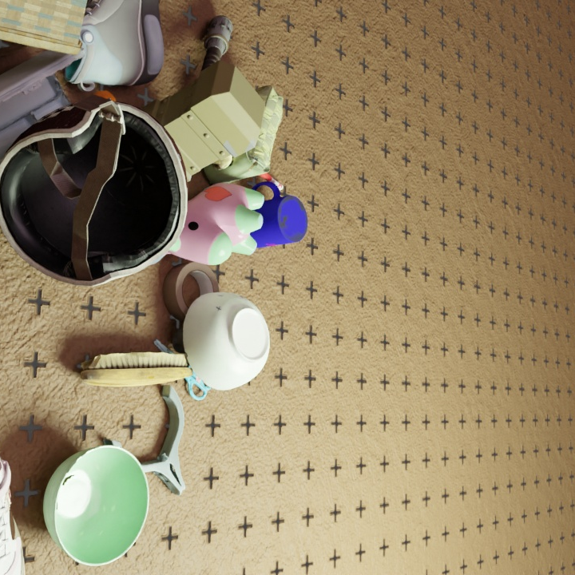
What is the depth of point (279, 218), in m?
1.212
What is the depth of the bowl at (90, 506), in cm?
96.5
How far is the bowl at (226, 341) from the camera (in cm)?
111.8
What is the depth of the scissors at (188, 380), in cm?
114.1
